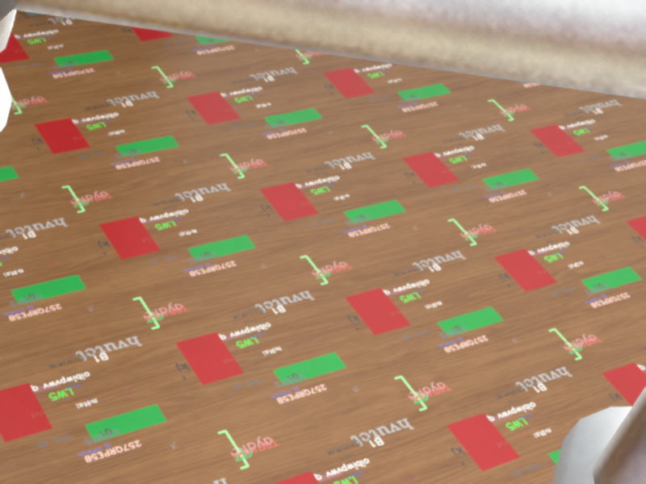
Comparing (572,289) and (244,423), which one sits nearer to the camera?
(244,423)

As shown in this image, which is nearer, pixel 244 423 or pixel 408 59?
pixel 408 59

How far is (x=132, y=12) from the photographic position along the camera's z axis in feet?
2.050

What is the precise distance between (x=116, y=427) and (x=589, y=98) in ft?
4.296

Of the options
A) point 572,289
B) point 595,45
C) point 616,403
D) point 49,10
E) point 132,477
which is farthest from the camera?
point 572,289

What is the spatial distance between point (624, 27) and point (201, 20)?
7.43 inches

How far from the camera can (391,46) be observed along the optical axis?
2.000 feet

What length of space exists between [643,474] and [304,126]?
1.792 metres

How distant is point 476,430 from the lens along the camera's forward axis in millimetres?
1965

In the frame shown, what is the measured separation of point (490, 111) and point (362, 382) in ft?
2.705

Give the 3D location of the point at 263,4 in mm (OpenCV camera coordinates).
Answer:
(-26, -106, 605)

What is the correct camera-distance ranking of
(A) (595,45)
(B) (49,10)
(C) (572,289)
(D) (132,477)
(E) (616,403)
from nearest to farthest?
(A) (595,45), (B) (49,10), (D) (132,477), (E) (616,403), (C) (572,289)

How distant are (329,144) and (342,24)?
1.863 meters

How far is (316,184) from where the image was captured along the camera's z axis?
2368mm

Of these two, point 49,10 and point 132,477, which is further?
point 132,477

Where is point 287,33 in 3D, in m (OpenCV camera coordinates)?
(-0.016, -0.095, 0.616)

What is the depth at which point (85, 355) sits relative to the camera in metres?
1.963

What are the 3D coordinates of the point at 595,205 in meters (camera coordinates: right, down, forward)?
(0.490, -0.066, 2.446)

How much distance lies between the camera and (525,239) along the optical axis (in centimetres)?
233.5

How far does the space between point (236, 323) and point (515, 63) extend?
1489mm

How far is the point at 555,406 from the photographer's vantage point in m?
2.029

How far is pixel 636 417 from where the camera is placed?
0.762 metres

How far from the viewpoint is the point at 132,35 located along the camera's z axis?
2.652 meters
